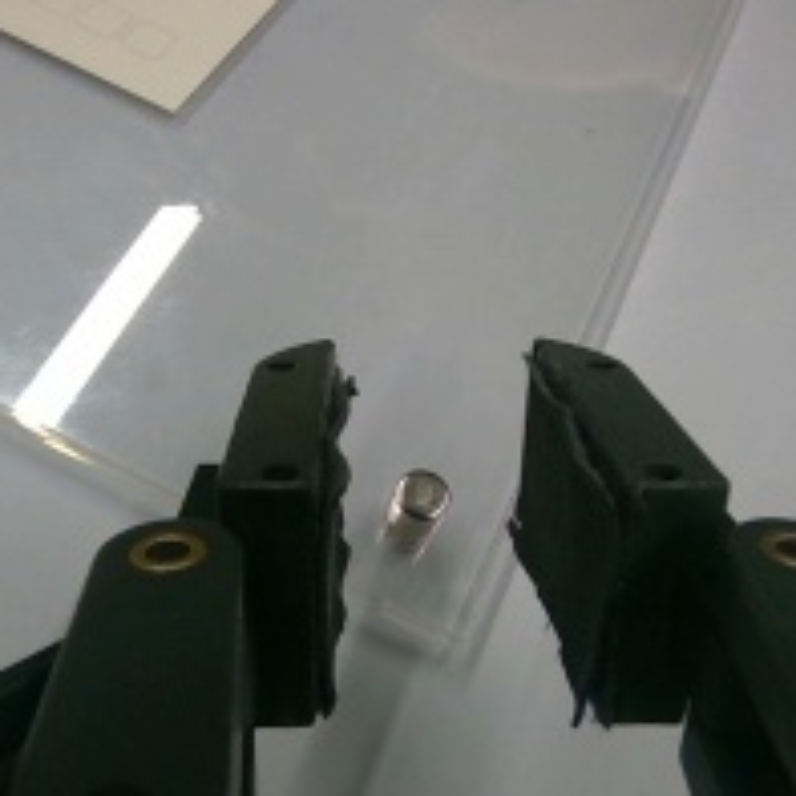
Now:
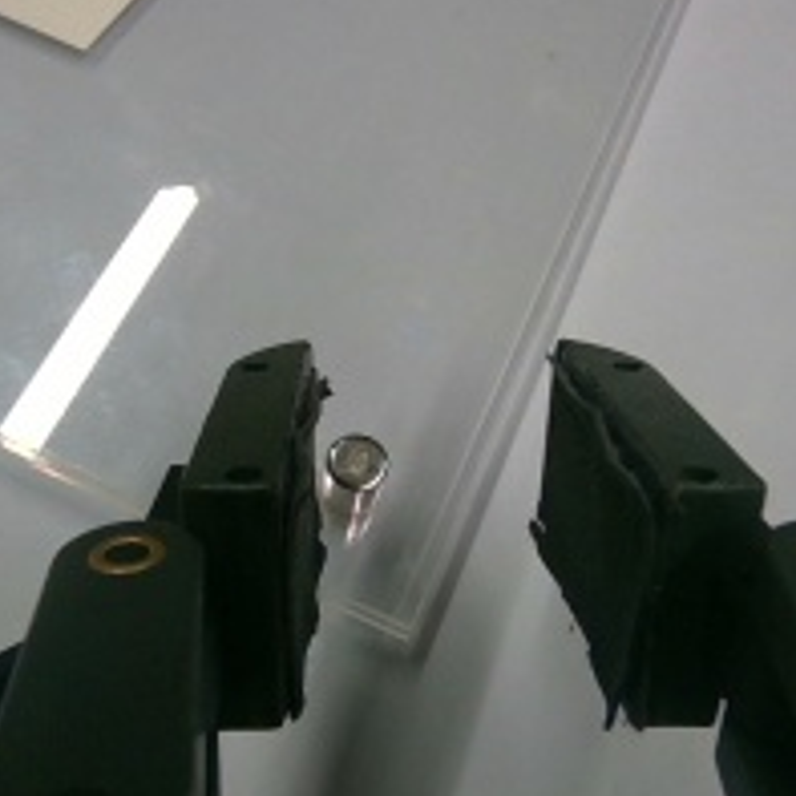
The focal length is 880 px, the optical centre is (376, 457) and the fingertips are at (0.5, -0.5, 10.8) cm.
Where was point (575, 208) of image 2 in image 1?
[606, 269]
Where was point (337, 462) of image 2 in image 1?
[405, 494]
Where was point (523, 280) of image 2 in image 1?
[557, 329]
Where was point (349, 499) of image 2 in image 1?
[418, 527]
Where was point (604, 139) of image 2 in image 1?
[633, 211]
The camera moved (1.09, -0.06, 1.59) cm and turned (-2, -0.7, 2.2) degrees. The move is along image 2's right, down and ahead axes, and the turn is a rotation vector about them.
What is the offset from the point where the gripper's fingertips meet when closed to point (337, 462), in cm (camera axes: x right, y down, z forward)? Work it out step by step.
Same point in image 1: (405, 494)
Lens distortion: small
With the camera's turn undone = (405, 494) rotated by (2, 0.7, -2.2) degrees = (417, 462)
Shift in x = 417 − 337 = 80 px
Pixels from centre = 417 − 376 = 41 px
Depth = (focal length × move right − pixels from centre × move ahead) ÷ shift = (880 × 1.09 − 41 × 1.59) ÷ 80 = (959.2 − 65.19) ÷ 80 = 894.01 ÷ 80 = 11.2 cm
Right of the camera = (x − centre x) × depth ÷ focal length = (337 − 376) × 11.2 ÷ 880 = -0.5 cm
Down from the camera = (y − centre y) × depth ÷ focal length = (462 − 457) × 11.2 ÷ 880 = 0.1 cm
From the fingertips = (right, down, depth) − fingertips = (-0.5, 0.1, 11.2) − (0.5, -0.5, 10.8) = (-1.0, 0.6, 0.4) cm
Between the fingers? yes
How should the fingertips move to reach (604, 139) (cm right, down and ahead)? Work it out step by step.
Same point in image 1: (633, 211)
Lens distortion: small
With the camera's turn undone = (633, 211) rotated by (2, 0.7, -2.2) degrees = (637, 167)
Shift in x = 637 − 604 = 33 px
Pixels from centre = 637 − 376 = 261 px
Depth = (focal length × move right − pixels from centre × move ahead) ÷ shift = (880 × 1.09 − 261 × 1.59) ÷ 33 = (959.2 − 414.99) ÷ 33 = 544.21 ÷ 33 = 16.5 cm
Right of the camera = (x − centre x) × depth ÷ focal length = (604 − 376) × 16.5 ÷ 880 = 4.3 cm
Down from the camera = (y − centre y) × depth ÷ focal length = (139 − 457) × 16.5 ÷ 880 = -6.0 cm
From the fingertips = (right, down, depth) − fingertips = (4.3, -6.0, 16.5) − (0.5, -0.5, 10.8) = (3.8, -5.5, 5.7) cm
Between the fingers? no
